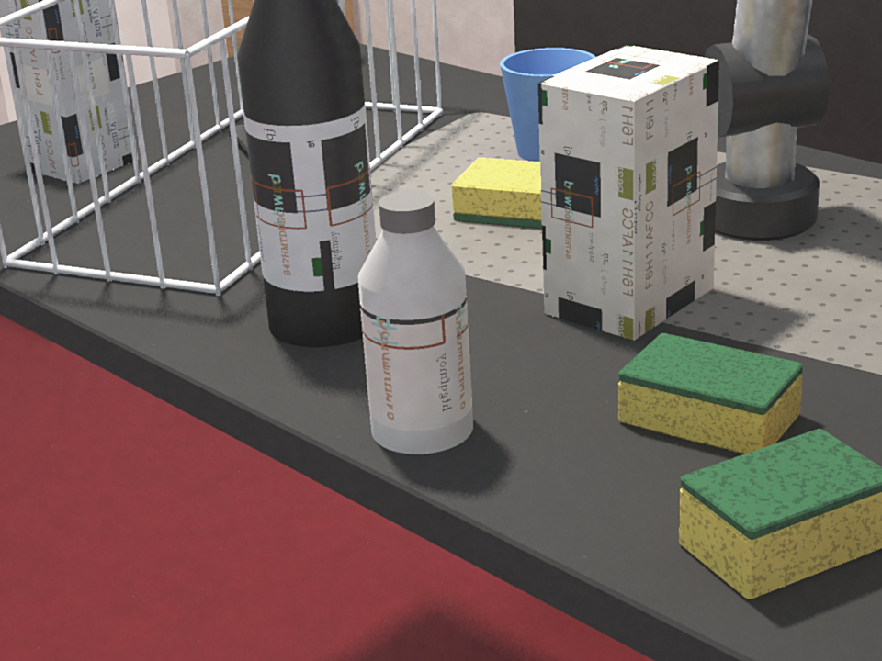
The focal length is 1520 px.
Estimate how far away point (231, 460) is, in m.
2.697
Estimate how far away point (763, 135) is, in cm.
107.8
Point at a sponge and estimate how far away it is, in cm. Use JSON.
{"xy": [782, 512], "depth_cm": 71.1}
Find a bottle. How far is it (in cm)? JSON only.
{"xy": [415, 331], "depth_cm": 82.2}
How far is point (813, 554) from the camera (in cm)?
72.5
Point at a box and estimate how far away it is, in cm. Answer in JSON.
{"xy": [628, 187], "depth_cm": 92.3}
